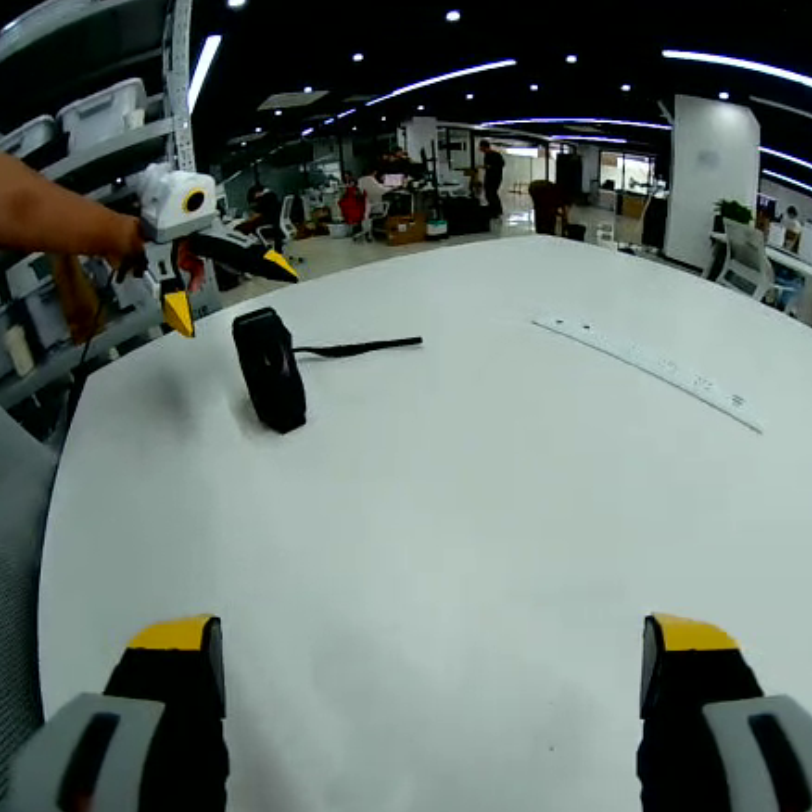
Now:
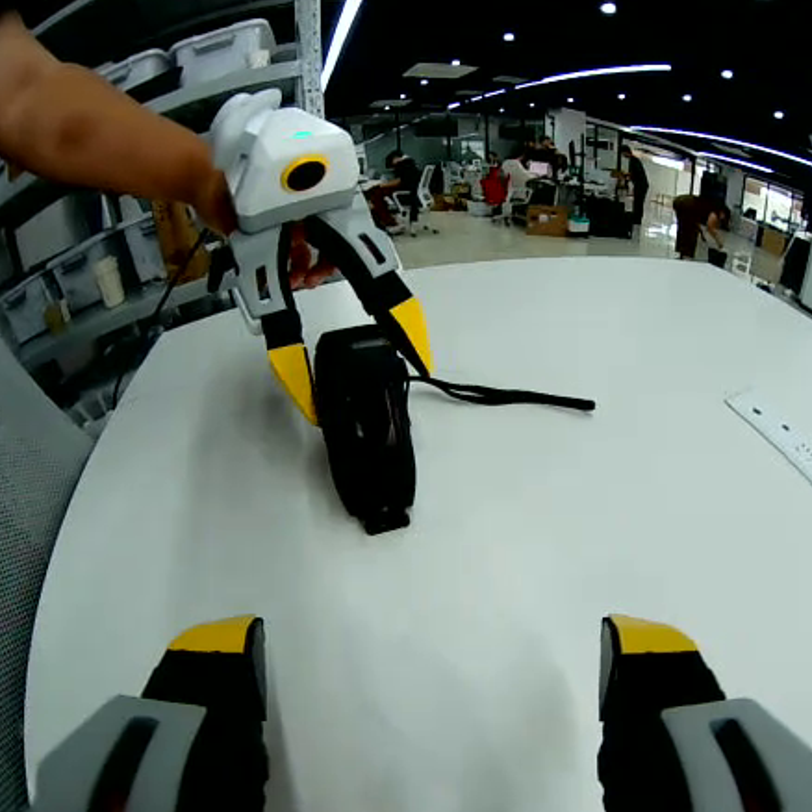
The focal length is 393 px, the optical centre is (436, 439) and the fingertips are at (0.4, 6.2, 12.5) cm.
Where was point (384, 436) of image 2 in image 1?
[280, 368]
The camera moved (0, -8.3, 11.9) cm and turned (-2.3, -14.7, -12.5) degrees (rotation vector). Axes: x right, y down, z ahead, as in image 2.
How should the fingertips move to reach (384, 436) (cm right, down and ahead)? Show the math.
In image 1: (280, 368)
Lens distortion: too large to triangulate
Depth by eye ~ 18.8 cm
Right of the camera = (x - centre x) * depth / focal length = (384 - 436) * 18.8 / 393 = -2.5 cm
Down from the camera = (y - centre y) * depth / focal length = (436 - 439) * 18.8 / 393 = -0.1 cm
From the fingertips = (right, down, depth) - fingertips = (-2.5, -0.1, 18.8) - (0.4, 6.2, 12.5) = (-2.9, -6.3, 6.3) cm
Between the fingers? no
